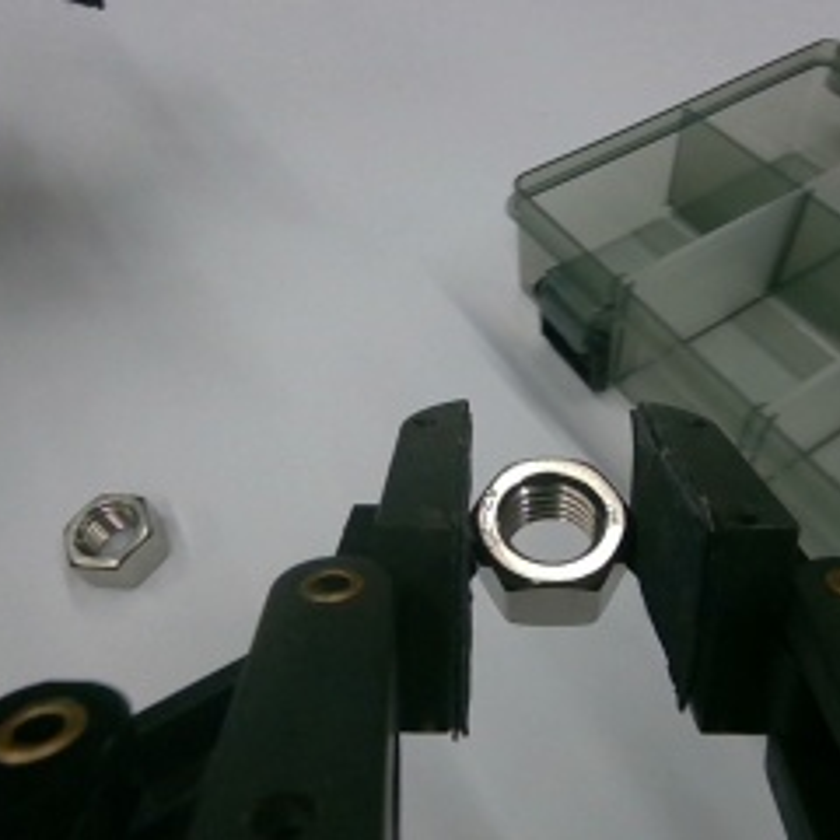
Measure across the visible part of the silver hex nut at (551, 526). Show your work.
True size ≈ 2.0 cm
Edge pixels: (551, 460), (551, 624)
Size in pixels = 624 − 460 = 164 px
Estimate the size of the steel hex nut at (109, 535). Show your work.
True size ≈ 2.3 cm
Edge pixels: (83, 508), (149, 575)
Size in pixels = √((149 − 83)² + (575 − 508)²) = 94 px
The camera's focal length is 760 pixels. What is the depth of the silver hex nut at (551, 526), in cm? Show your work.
Distance from the camera = focal length × true size / size in pixels = 760 × 2.0 / 164 = 9.3 cm
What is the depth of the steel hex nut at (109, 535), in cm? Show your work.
Distance from the camera = focal length × true size / size in pixels = 760 × 2.3 / 94 = 18.6 cm
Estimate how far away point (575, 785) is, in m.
0.16
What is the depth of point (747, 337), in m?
0.23
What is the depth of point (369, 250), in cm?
26.1
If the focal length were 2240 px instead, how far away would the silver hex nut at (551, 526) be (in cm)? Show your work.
Distance from the camera = focal length × true size / size in pixels = 2240 × 2.0 / 164 = 27.3 cm
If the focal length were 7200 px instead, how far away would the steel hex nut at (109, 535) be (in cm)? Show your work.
Distance from the camera = focal length × true size / size in pixels = 7200 × 2.3 / 94 = 176.2 cm
